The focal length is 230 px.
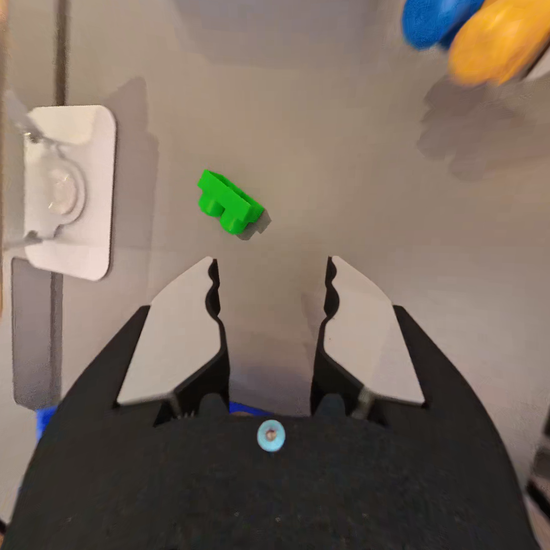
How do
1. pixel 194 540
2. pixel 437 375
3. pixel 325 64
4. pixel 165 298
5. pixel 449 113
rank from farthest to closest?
pixel 325 64 > pixel 449 113 > pixel 165 298 > pixel 437 375 > pixel 194 540

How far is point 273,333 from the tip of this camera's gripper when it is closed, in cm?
13.7

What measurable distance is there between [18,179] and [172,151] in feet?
0.916

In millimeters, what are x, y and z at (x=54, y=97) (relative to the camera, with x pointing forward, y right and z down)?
(320, -305, -246)

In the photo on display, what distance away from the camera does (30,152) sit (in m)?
0.332

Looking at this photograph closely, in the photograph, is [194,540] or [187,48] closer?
[194,540]

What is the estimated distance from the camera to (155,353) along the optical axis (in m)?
0.071

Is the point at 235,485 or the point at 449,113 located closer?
the point at 235,485

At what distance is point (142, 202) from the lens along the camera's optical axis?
0.293 m

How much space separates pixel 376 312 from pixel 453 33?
15.6 centimetres

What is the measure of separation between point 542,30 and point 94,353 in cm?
50.3

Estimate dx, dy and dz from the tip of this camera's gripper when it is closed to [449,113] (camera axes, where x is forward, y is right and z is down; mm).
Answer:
(52, 149, -127)

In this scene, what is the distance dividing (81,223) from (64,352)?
20.3 cm

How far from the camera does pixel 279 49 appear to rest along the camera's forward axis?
0.231m

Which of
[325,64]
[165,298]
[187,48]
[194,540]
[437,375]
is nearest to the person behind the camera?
[194,540]

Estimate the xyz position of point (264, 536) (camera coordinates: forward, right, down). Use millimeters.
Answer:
(37, -2, 42)

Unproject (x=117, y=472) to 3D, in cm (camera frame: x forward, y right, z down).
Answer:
(4.4, -3.0, 3.7)

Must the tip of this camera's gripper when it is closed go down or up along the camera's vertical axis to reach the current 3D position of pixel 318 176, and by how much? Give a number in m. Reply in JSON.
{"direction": "up", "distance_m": 0.088}

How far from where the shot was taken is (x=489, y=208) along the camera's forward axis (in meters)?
0.193

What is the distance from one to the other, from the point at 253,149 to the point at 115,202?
0.200 metres

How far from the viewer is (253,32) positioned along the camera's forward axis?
0.237 meters

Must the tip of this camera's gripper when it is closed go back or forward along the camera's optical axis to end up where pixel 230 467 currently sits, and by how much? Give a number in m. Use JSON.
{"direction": "back", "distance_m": 0.099}

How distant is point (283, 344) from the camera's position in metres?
0.256

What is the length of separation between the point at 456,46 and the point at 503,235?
0.493 ft

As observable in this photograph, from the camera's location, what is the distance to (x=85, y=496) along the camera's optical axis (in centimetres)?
4.1

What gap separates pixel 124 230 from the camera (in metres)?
0.305

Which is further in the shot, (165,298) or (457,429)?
(165,298)
